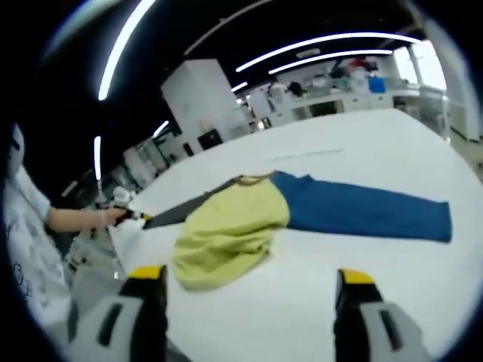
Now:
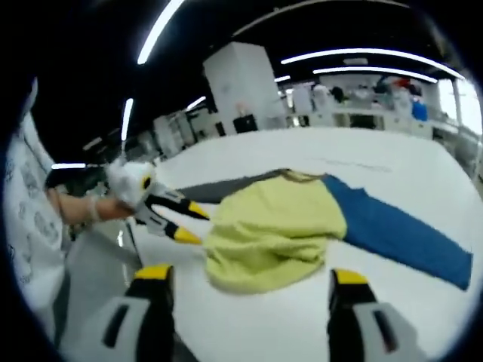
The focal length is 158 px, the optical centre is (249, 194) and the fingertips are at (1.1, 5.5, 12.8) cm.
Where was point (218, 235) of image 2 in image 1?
[180, 247]
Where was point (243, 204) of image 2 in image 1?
[199, 217]
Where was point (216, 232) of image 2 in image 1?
[179, 245]
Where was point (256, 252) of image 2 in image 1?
[209, 253]
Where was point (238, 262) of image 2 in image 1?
[197, 264]
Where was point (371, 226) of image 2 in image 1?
[316, 208]
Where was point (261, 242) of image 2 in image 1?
[211, 244]
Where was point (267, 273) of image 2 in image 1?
[220, 269]
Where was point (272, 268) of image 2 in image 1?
[224, 265]
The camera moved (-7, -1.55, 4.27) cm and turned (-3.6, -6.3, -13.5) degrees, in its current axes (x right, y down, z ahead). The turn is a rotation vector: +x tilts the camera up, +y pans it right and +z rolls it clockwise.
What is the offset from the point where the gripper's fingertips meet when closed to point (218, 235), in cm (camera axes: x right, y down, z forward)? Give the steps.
Same point in image 1: (180, 247)
Lens distortion: too large to triangulate
Depth by eye ≈ 25.3 cm
Right of the camera ≈ -5.2 cm
Down from the camera ≈ 6.7 cm
From the fingertips = (right, down, depth) - fingertips = (-5.2, 6.7, 25.3) - (1.1, 5.5, 12.8) = (-6.3, 1.2, 12.5) cm
Between the fingers? no
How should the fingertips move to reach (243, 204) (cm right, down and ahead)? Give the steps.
Same point in image 1: (199, 217)
Lens distortion: too large to triangulate
Depth by eye ≈ 36.9 cm
Right of the camera = (x - centre x) · depth / focal length = (243 - 249) · 36.9 / 158 = -1.4 cm
Down from the camera = (y - centre y) · depth / focal length = (204 - 194) · 36.9 / 158 = 2.3 cm
From the fingertips = (right, down, depth) - fingertips = (-1.4, 2.3, 36.9) - (1.1, 5.5, 12.8) = (-2.5, -3.2, 24.1) cm
Between the fingers? no
